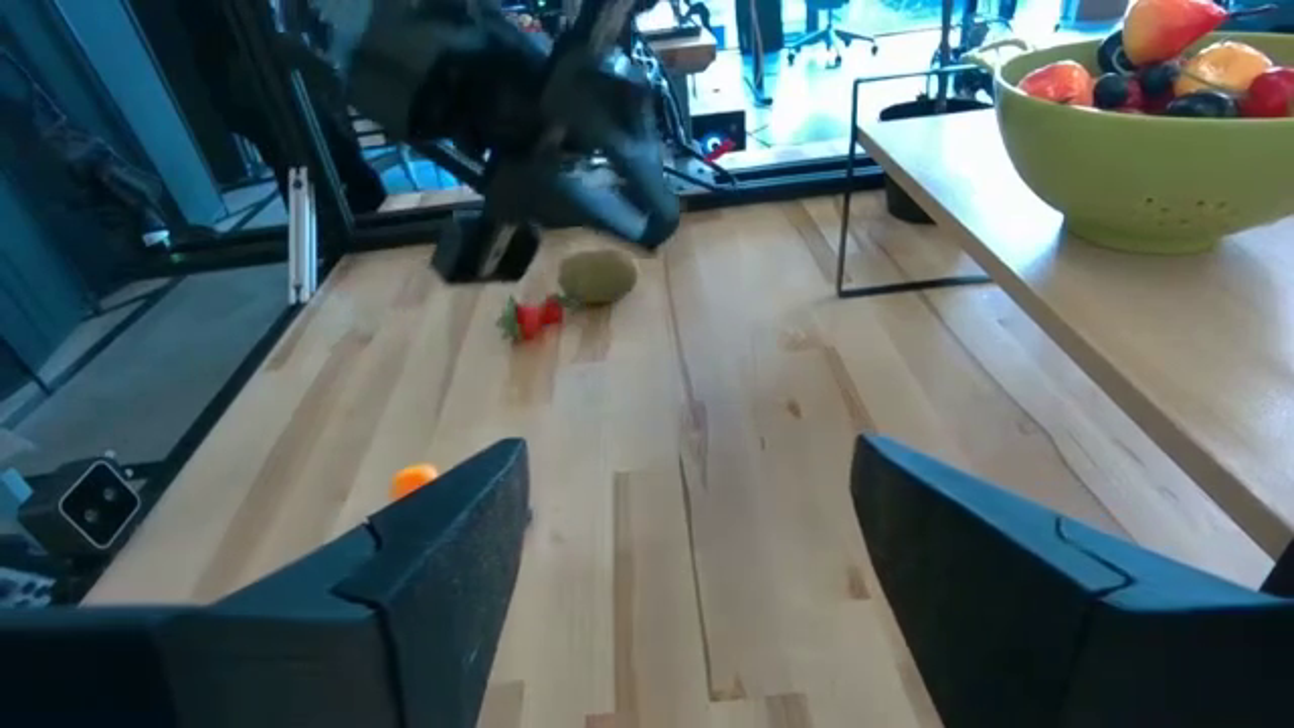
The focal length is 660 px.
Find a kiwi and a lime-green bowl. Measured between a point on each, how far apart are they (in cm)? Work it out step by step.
Kiwi: pixel (599, 271), depth: about 59.9 cm
Lime-green bowl: pixel (1161, 183), depth: about 24.6 cm
Offset across the image: about 23.7 cm
Depth offset = 59.9 - 24.6 = 35.3 cm
Straight-line distance = sqrt(offset across the image^2 + depth offset^2) = sqrt(23.7^2 + 35.3^2) = 42.5 cm
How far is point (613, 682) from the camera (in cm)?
31.6
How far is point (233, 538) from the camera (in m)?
0.419
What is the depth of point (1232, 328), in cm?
24.2
